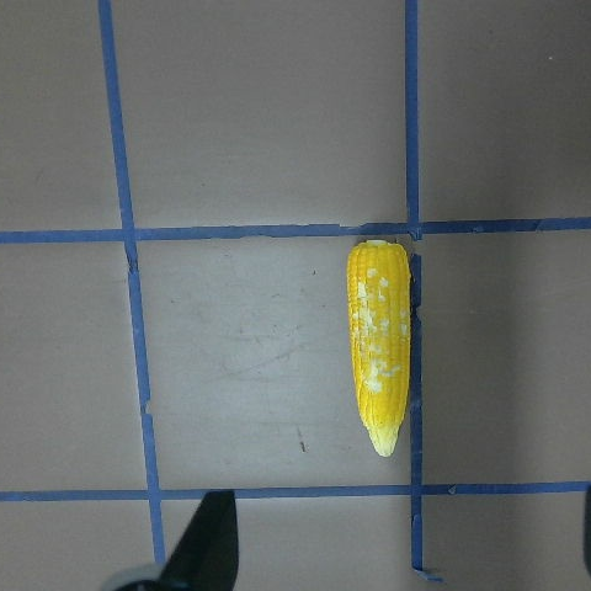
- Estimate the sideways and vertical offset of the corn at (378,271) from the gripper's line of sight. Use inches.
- 0.1 in to the left and 1.8 in up, roughly.
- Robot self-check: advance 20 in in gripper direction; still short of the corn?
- No
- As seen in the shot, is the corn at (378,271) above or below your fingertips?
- The corn at (378,271) appears above the fingertips in the shot.
